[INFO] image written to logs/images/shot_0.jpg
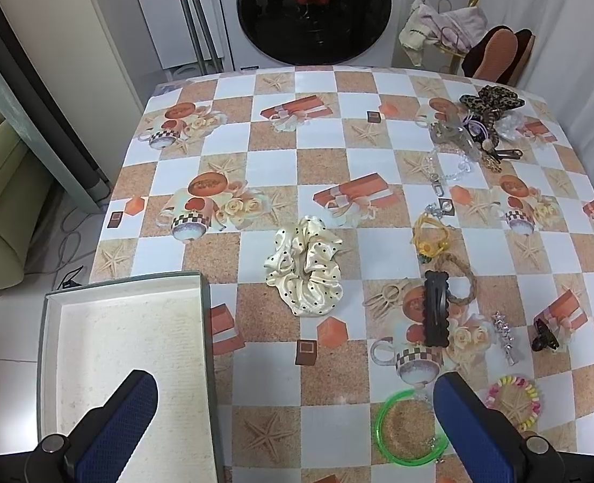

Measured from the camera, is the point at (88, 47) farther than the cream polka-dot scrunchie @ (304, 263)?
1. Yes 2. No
1.
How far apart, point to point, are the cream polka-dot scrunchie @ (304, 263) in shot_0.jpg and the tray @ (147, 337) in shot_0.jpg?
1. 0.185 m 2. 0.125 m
1.
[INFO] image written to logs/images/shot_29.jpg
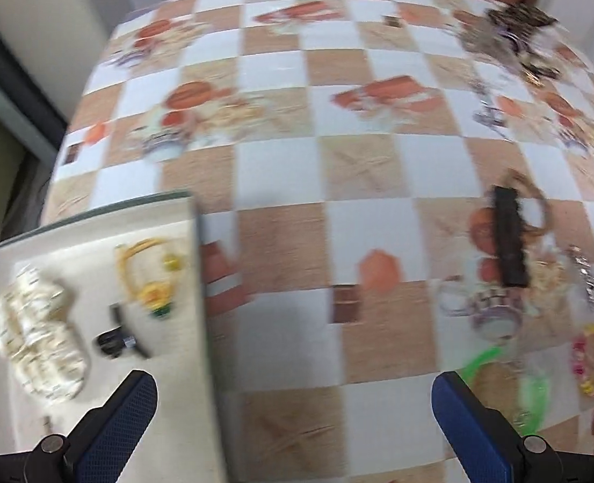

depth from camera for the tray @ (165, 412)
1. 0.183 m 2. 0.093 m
1.
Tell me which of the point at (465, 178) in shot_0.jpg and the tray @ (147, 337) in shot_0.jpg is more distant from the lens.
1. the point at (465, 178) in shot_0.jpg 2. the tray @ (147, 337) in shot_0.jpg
1.
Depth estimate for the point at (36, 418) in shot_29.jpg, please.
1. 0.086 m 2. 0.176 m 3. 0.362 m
2.
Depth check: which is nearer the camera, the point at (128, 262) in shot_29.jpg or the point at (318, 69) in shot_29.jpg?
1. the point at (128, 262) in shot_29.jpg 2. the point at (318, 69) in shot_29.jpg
1.
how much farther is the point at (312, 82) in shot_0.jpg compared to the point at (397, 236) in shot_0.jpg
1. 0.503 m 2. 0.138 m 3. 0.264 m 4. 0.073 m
2.
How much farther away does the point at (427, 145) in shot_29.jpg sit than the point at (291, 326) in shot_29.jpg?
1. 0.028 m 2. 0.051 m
2.
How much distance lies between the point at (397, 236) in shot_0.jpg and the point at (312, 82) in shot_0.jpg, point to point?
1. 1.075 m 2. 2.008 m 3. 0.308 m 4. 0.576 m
3.
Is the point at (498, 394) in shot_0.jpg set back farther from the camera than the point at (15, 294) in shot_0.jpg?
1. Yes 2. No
2.
